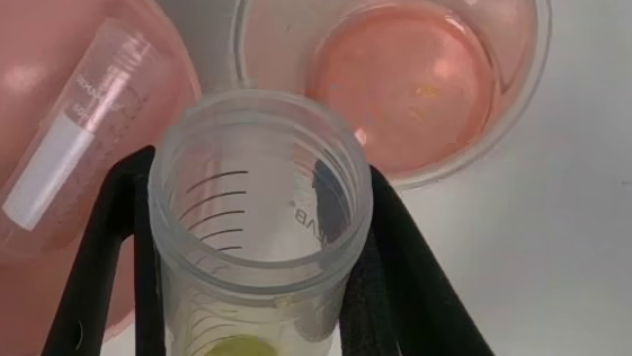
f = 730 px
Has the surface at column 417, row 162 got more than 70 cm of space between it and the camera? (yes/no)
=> No
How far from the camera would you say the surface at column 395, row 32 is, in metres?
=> 0.300 m
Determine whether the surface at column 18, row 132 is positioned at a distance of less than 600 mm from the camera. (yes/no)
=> Yes
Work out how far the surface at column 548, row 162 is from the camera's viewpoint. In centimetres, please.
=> 29.4 cm
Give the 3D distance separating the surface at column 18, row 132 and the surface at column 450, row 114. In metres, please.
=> 0.184 m
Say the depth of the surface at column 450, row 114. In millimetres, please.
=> 297 mm
